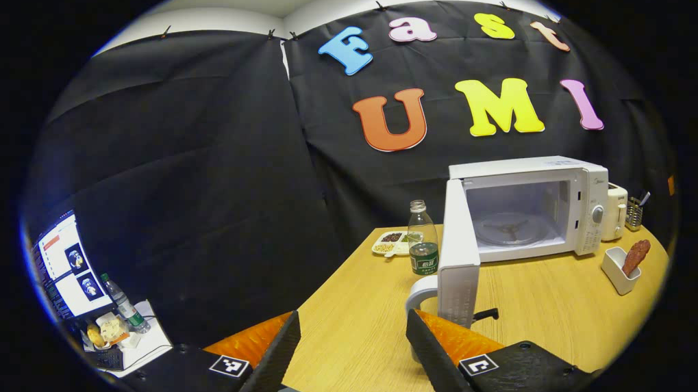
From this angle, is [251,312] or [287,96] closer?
[251,312]

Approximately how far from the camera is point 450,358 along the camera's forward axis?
66mm

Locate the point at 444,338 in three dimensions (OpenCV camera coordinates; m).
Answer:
(0.052, 0.087, 0.086)

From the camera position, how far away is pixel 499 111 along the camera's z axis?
0.646 meters

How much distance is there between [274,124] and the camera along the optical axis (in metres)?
0.815

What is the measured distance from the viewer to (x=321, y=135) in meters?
0.904

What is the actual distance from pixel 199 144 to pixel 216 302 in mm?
656

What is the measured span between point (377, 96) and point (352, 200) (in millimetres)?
526

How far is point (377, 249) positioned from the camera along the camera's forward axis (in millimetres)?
656

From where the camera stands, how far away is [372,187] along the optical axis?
2.947 ft

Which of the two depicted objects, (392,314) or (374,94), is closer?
(392,314)

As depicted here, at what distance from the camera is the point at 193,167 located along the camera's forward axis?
61.4 cm

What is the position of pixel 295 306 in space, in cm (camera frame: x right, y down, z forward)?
(-24.2, 54.0, 82.2)

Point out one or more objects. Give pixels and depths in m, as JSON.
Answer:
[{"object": "open door", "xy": [459, 257], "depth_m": 0.130}, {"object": "bottle", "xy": [423, 240], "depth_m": 0.385}]

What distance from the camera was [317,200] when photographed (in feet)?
3.041

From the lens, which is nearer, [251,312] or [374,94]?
[251,312]

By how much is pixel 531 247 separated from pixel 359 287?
1.406 feet

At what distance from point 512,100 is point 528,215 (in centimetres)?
53.2
